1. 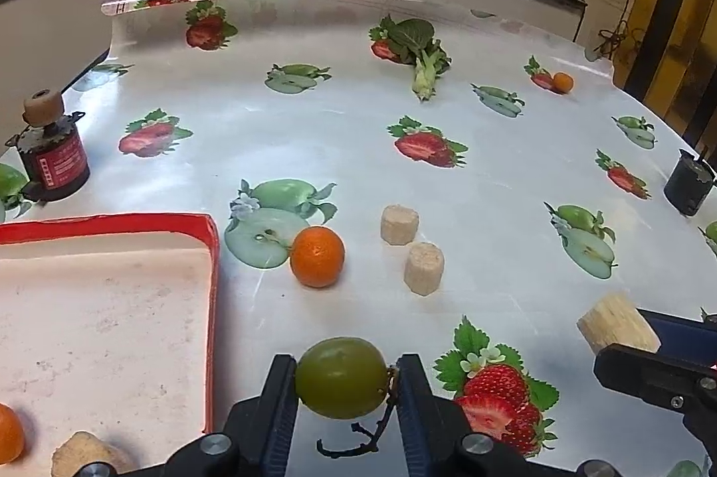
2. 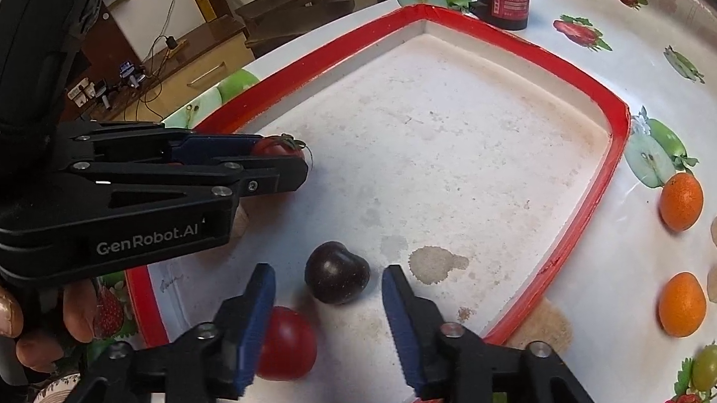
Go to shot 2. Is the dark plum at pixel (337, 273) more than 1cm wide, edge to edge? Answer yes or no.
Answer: yes
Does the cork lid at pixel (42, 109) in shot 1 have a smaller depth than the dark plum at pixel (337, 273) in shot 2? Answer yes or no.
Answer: no
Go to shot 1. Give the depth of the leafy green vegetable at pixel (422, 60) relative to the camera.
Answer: 48.4cm
